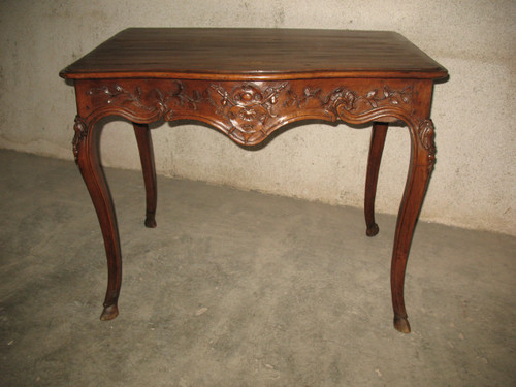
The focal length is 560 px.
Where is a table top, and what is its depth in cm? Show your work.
Location: (252, 56)
Edge pixels: (60, 74), (444, 68)
Size in pixels = √((444 − 60)² + (74 − 68)²) = 384 px
Actual size ≈ 98.3 cm
Distance from the camera = focal length × actual size / size in pixels = 560 × 98.3 / 384 = 143.4 cm
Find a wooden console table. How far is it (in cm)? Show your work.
Location: (255, 105)
Edge pixels: (78, 102), (428, 111)
Size in pixels = √((428 − 78)² + (111 − 102)²) = 350 px
Actual size ≈ 86.2 cm
Distance from the camera = focal length × actual size / size in pixels = 560 × 86.2 / 350 = 137.9 cm
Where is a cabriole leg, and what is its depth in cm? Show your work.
Location: (410, 215)
Edge pixels: (395, 326), (426, 120)
Size in pixels = √((426 − 395)² + (326 − 120)²) = 208 px
Actual size ≈ 53.8 cm
Distance from the camera = focal length × actual size / size in pixels = 560 × 53.8 / 208 = 144.8 cm
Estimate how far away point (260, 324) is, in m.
1.580
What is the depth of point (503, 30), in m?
1.797
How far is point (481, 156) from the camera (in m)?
1.979
